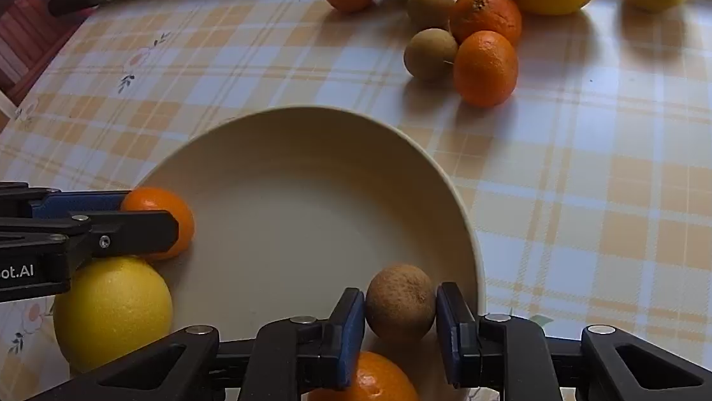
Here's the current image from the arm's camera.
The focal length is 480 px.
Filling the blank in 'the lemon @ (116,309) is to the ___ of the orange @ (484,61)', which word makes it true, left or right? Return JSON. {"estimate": "left"}
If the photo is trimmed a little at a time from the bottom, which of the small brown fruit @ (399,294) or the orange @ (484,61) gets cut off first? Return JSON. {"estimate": "the small brown fruit"}
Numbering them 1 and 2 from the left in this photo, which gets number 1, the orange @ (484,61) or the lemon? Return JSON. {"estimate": "the lemon"}
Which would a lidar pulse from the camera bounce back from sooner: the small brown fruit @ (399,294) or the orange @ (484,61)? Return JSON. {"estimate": "the small brown fruit"}
